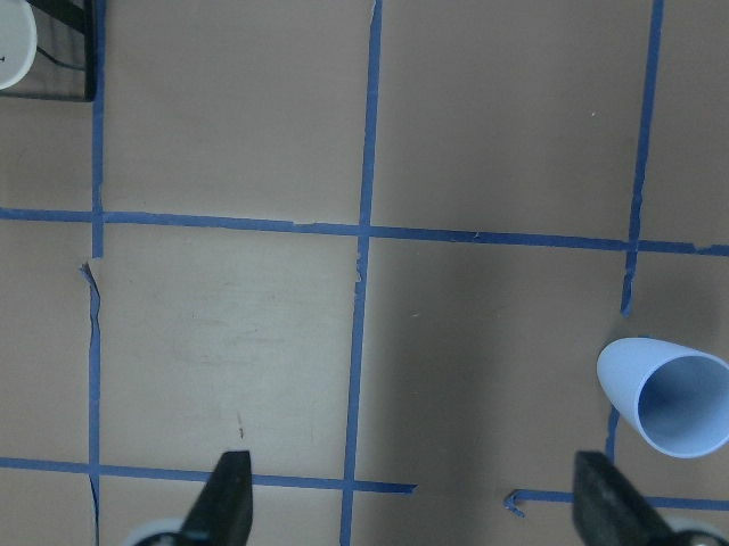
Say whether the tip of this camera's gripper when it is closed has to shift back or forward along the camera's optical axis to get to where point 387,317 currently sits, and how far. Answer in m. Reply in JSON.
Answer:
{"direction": "forward", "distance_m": 0.320}

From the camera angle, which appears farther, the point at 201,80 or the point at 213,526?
the point at 201,80

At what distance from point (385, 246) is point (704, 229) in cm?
28.5

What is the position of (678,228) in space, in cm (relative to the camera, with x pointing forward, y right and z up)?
(47.1, 27.7, 4.2)

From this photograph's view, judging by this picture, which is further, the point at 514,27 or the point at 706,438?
the point at 514,27

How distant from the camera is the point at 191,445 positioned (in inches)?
19.43

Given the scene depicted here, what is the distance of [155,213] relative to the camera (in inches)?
18.67

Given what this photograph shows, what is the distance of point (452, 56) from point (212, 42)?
21.0 cm

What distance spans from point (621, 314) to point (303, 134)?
0.33m

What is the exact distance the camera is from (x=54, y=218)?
47.5 cm

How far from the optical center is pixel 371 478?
1.622 ft

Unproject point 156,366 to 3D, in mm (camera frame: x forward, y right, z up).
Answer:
(487, -194, -85)

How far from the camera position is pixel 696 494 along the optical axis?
49.4 cm

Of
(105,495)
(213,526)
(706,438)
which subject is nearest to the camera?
(213,526)

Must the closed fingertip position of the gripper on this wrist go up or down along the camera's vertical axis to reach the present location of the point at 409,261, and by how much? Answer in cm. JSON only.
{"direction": "up", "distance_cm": 7.0}

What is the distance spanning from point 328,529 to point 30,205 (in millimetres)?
405

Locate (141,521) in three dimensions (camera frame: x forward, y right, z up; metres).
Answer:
(0.501, -0.215, -0.235)

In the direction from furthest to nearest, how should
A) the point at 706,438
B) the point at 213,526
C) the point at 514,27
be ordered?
the point at 514,27 > the point at 706,438 > the point at 213,526

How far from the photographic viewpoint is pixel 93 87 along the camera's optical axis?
18.25 inches

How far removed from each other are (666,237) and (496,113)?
0.621ft

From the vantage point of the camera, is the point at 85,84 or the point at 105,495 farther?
the point at 105,495

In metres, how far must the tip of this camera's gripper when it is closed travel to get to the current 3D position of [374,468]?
0.35

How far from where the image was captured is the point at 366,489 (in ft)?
1.62

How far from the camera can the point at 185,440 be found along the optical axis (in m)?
0.49

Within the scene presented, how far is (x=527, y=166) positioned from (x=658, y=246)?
0.14 metres

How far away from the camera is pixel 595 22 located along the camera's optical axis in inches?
17.92

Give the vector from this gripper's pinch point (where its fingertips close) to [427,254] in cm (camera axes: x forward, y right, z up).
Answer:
(31.5, 4.2, 7.6)
